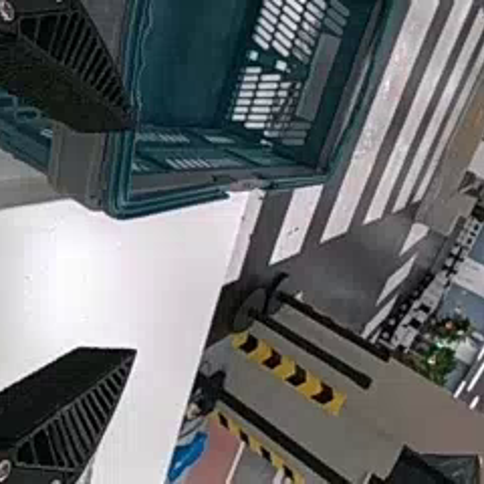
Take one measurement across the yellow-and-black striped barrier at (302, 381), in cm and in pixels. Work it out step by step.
Actual span ≈ 80.2 cm
Endpoints: (234, 336), (342, 407)
Span in pixels = √((342 − 234)² + (407 − 336)²) = 129 px
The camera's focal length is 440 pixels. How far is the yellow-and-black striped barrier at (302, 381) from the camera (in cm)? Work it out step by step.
Distance = focal length × actual span ÷ span in pixels = 440 × 80.2 ÷ 129 = 273.6 cm
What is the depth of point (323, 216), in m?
3.204
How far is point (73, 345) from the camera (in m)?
0.496
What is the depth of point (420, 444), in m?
2.453
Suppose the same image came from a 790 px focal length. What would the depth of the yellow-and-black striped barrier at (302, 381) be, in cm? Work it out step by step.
Distance = focal length × actual span ÷ span in pixels = 790 × 80.2 ÷ 129 = 491.1 cm
